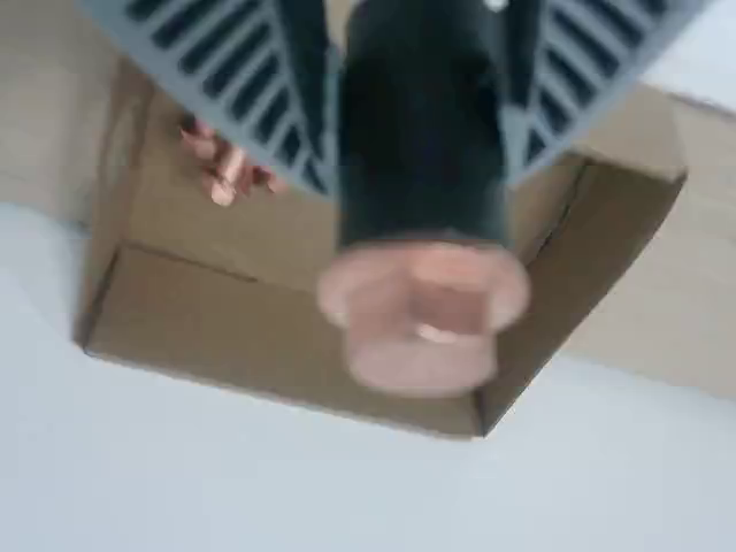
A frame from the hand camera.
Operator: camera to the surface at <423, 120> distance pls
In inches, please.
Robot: 4.1 inches.
